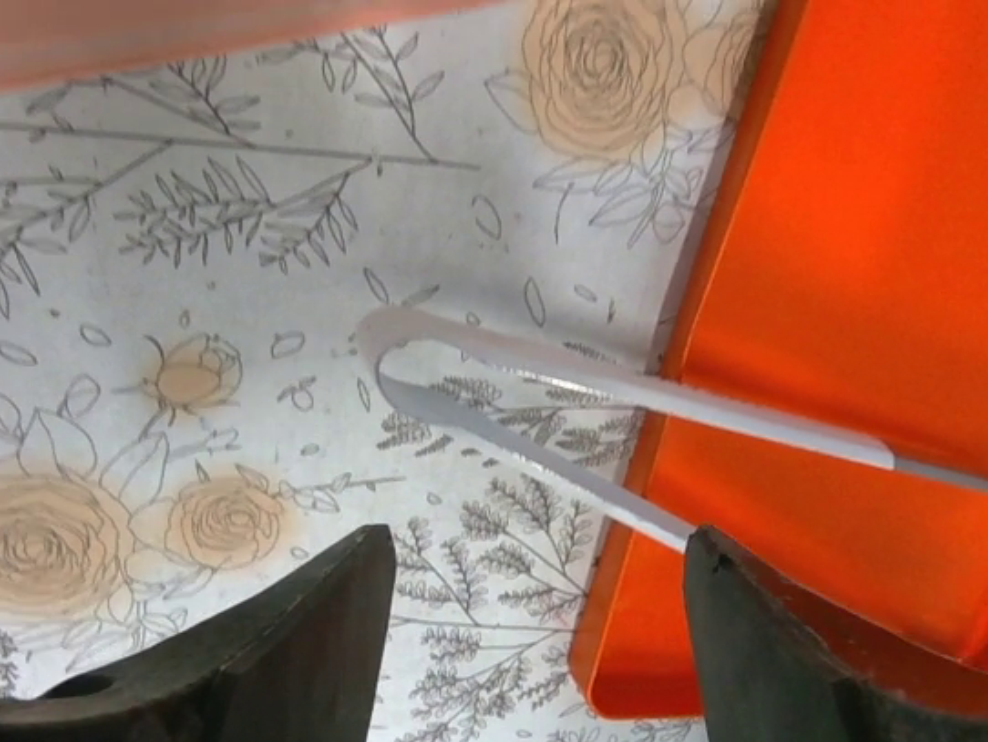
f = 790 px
[request] Estimate how much forward motion is left before the fingertips draw level with the orange lid at pixel (946, 274).
[reply] Around 11.1 centimeters.
[request] What's the sideways correction so the jaws line up with the orange lid at pixel (946, 274)?
[reply] 12.4 centimeters right.
